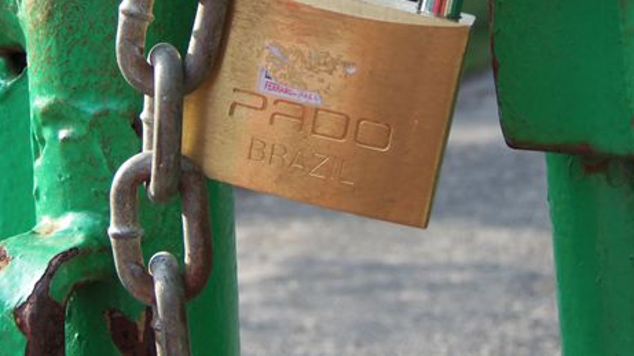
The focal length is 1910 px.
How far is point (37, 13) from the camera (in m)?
0.419
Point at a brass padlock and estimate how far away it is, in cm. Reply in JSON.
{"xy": [337, 46], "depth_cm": 38.3}
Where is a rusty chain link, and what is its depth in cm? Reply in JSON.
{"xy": [134, 230], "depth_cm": 37.4}
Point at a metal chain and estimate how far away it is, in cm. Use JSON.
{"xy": [167, 116], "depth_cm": 36.3}
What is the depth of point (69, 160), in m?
0.418
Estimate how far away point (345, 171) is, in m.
0.383
